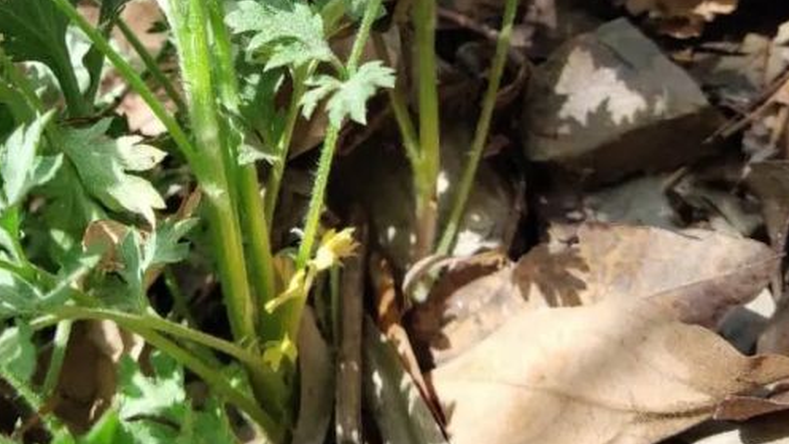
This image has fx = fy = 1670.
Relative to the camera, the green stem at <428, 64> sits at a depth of 39.9 cm.
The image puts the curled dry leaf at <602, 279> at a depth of 40.4 cm.
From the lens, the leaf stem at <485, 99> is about 42.7 cm away.
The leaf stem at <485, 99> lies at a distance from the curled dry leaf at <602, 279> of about 5.5 cm.
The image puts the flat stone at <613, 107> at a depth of 42.7 cm.
